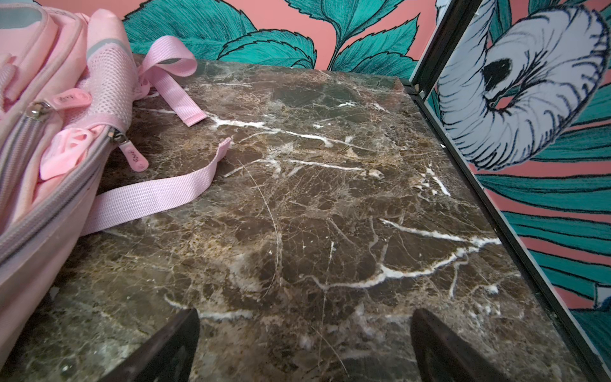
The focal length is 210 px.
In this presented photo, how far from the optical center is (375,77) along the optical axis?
1.195ft

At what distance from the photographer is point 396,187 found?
8.98 inches

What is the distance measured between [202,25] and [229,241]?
0.344 meters

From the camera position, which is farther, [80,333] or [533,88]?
[533,88]

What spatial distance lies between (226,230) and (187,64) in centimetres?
22.2

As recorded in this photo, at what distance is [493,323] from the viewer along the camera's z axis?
0.529ft

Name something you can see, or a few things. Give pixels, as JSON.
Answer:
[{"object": "bag", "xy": [40, 149]}]

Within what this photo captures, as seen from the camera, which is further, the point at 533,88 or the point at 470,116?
the point at 470,116

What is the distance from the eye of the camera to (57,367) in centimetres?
12.0

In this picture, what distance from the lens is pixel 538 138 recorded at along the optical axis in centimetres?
24.7

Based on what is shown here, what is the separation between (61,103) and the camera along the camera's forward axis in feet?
0.546

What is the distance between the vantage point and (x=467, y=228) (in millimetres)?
209

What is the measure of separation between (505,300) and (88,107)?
369 mm

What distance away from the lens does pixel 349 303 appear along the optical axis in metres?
0.158

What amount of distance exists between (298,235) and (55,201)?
0.155 meters

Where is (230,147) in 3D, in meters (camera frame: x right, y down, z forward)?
(-0.079, -0.051, 0.233)

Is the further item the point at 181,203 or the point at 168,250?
the point at 181,203

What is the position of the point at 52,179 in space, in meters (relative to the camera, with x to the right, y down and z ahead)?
(-0.159, -0.012, 0.136)
